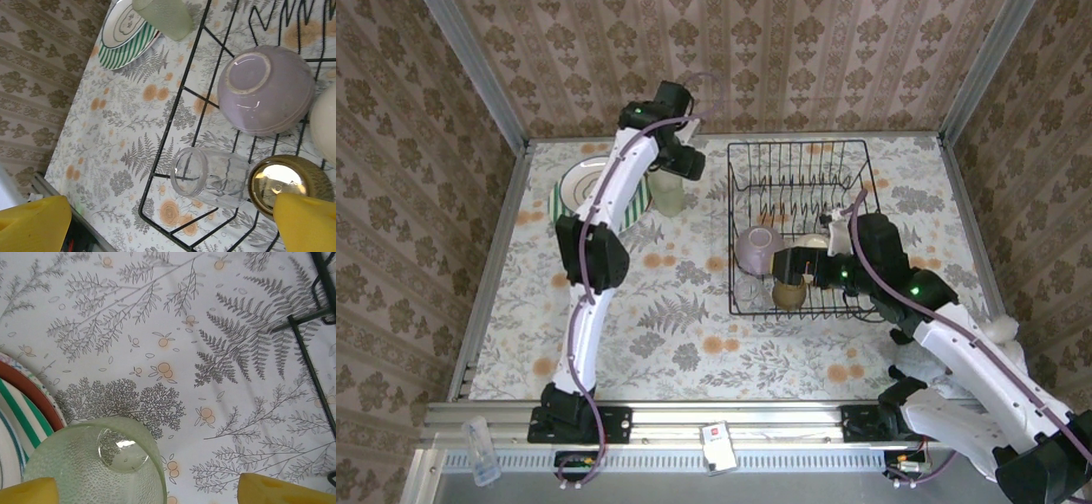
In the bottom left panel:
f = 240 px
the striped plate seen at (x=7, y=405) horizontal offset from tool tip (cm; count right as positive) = -13
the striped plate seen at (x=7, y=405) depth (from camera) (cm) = 23
